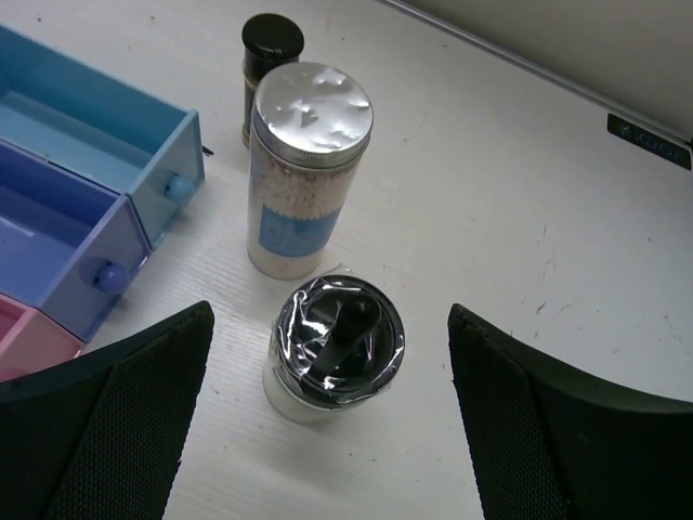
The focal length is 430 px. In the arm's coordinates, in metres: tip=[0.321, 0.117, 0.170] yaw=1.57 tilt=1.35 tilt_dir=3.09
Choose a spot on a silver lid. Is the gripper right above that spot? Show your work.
Silver lid: pixel (311, 111)
Going straight down, the gripper lands at: (310, 349)
Error right in the image ≈ -0.010 m
Error up in the image ≈ 0.102 m
Image right, in the arm's axes = (cos(yaw), sin(yaw)) = (cos(1.57), sin(1.57)) = (0.001, 1.000)
Image up, in the arm's axes = (-sin(yaw), cos(yaw)) = (-1.000, 0.001)
Move = error right * image right + error up * image up = -0.010 * (0.001, 1.000) + 0.102 * (-1.000, 0.001) = (-0.102, -0.010) m
Target = tip + move = (0.321, 0.117) + (-0.102, -0.010) = (0.219, 0.107) m
Distance to move = sqrt((-0.102)^2 + (-0.010)^2) = 0.102 m
Lined up (within 0.02 m)? 0.102 >= 0.02, so no
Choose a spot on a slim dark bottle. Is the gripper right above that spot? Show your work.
Slim dark bottle: pixel (273, 40)
Going straight down, the gripper lands at: (310, 349)
Error right in the image ≈ -0.033 m
Error up in the image ≈ 0.202 m
Image right, in the arm's axes = (cos(yaw), sin(yaw)) = (cos(1.57), sin(1.57)) = (0.001, 1.000)
Image up, in the arm's axes = (-sin(yaw), cos(yaw)) = (-1.000, 0.001)
Move = error right * image right + error up * image up = -0.033 * (0.001, 1.000) + 0.202 * (-1.000, 0.001) = (-0.202, -0.033) m
Target = tip + move = (0.321, 0.117) + (-0.202, -0.033) = (0.119, 0.084) m
Distance to move = sqrt((-0.202)^2 + (-0.033)^2) = 0.205 m
Lined up (within 0.02 m)? 0.205 >= 0.02, so no
